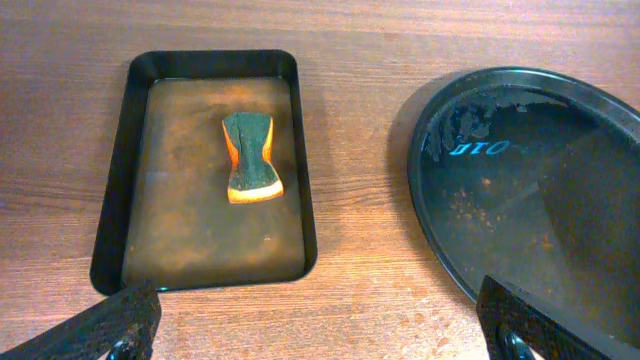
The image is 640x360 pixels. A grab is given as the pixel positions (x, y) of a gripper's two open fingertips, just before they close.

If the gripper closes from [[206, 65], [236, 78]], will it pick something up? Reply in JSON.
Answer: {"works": false, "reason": "slips"}

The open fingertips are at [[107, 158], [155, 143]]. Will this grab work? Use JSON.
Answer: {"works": true}

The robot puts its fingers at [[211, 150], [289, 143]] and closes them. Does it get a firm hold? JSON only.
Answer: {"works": true}

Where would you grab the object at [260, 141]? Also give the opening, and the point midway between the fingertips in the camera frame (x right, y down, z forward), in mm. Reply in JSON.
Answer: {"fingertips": [[221, 166], [280, 159]], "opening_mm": 63, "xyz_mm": [-75, -19, 351]}

